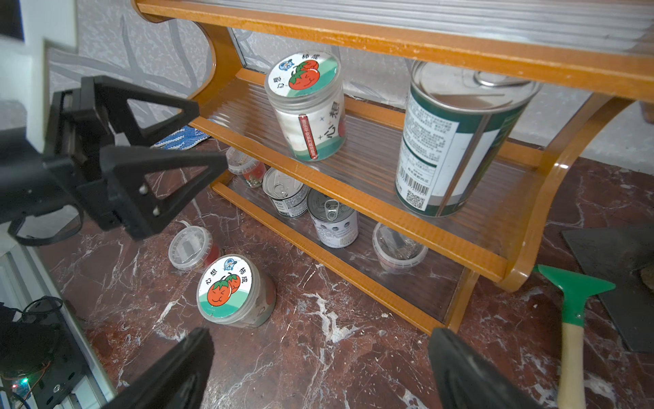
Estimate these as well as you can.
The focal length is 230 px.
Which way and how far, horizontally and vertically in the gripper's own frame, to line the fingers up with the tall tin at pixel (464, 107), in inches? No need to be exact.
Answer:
right 3 inches, up 3 inches
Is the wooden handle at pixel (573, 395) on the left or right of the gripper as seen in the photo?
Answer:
right
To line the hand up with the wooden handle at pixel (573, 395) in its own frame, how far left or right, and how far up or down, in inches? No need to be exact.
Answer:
right 11 inches, down 8 inches
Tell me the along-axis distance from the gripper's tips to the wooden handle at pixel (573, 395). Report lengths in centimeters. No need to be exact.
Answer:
8 centimeters
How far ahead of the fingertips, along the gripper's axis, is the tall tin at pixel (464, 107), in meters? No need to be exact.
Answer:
0.08 meters
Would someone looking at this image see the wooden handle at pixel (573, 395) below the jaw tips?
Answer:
yes
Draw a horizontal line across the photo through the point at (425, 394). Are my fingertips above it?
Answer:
yes
